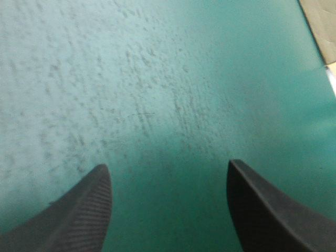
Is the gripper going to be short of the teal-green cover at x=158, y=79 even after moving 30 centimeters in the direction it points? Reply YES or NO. NO
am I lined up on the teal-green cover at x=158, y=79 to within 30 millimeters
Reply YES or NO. YES
